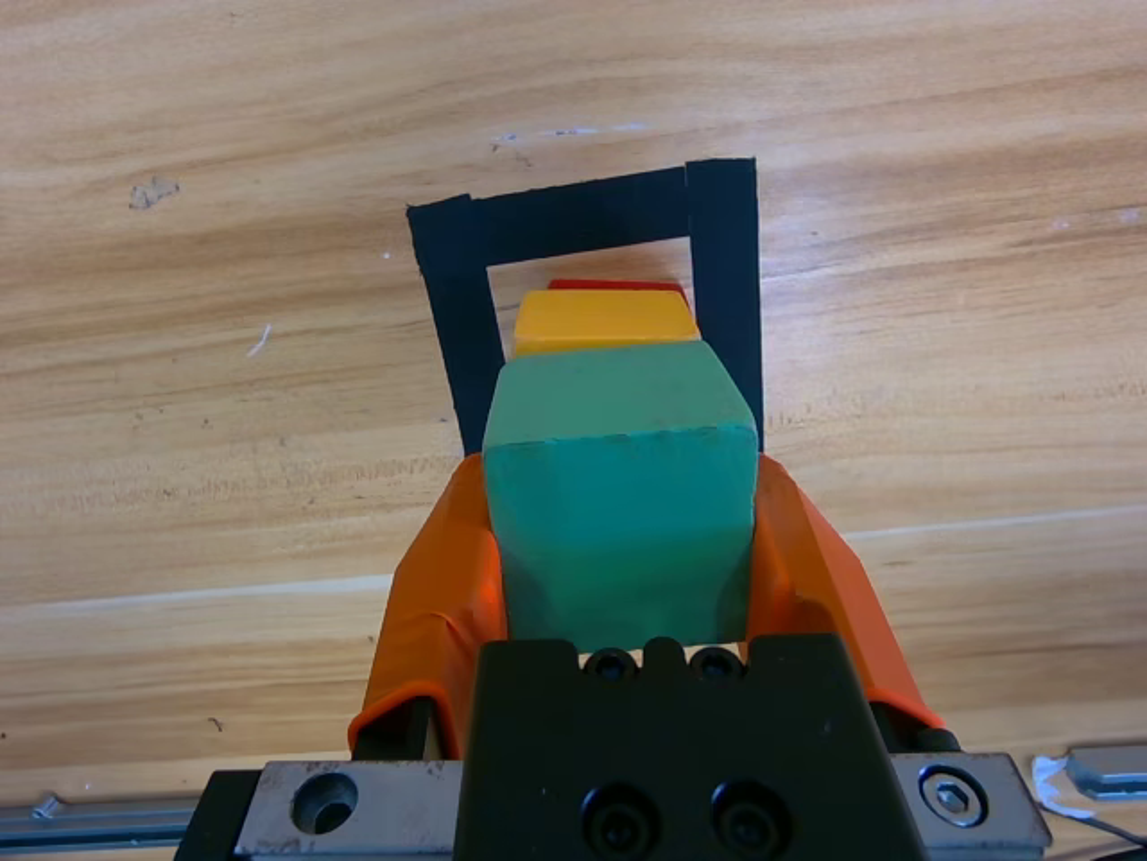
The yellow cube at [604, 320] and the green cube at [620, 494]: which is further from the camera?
yellow cube
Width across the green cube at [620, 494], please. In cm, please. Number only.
4.1
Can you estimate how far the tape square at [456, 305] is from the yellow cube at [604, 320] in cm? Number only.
7.9
